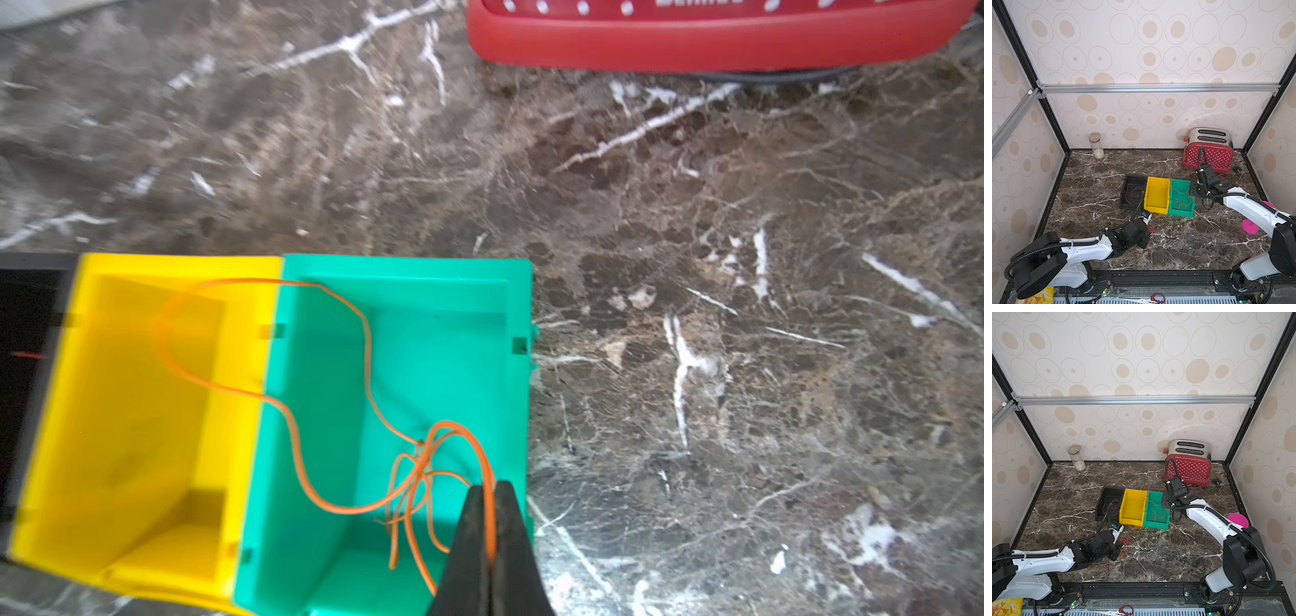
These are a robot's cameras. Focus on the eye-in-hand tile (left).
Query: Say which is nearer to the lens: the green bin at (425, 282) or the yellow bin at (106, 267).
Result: The green bin
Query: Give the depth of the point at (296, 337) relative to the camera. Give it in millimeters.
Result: 162 millimeters
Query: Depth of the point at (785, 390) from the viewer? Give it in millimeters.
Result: 194 millimeters
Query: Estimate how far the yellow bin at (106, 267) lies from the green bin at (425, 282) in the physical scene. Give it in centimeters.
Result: 17.6 centimeters
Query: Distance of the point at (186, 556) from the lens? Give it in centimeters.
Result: 19.8 centimeters
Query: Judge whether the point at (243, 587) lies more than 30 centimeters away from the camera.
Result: No
